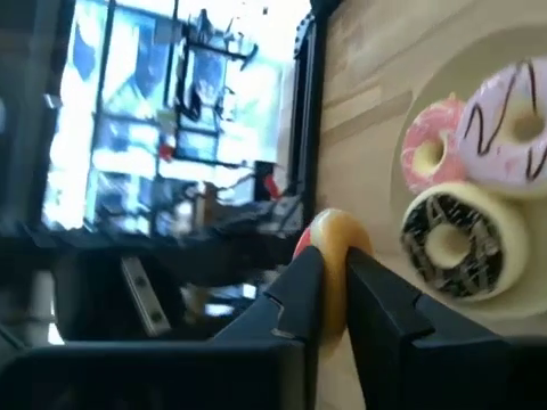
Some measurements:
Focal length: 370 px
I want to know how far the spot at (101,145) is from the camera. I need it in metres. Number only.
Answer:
3.893
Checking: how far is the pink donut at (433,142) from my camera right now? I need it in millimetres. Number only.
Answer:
286
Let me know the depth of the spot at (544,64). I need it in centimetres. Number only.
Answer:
19.8
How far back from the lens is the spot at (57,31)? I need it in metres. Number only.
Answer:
3.898
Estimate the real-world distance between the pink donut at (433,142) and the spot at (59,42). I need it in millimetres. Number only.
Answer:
4550
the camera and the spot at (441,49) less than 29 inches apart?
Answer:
Yes
